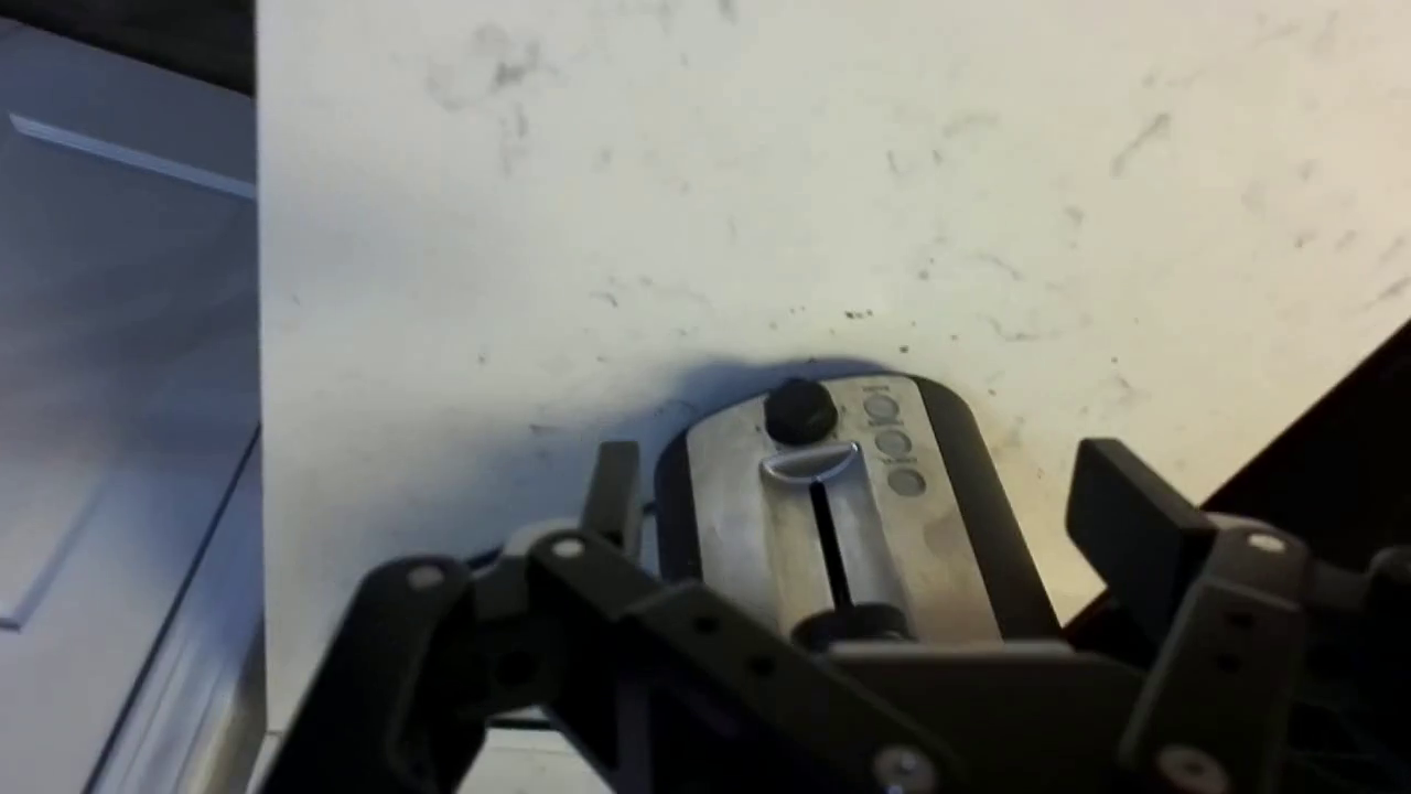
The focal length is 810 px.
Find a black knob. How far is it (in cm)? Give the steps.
Pixel: (801, 414)
Edges: (767, 422), (832, 403)
Apparent size = √((832 − 767)² + (422 − 403)²) = 68 px
Physical size ≈ 2.8 cm
Distance from the camera = focal length × physical size / apparent size = 810 × 2.8 / 68 = 33.4 cm
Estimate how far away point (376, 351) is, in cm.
33.1
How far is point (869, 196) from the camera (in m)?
0.30
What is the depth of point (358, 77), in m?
0.26
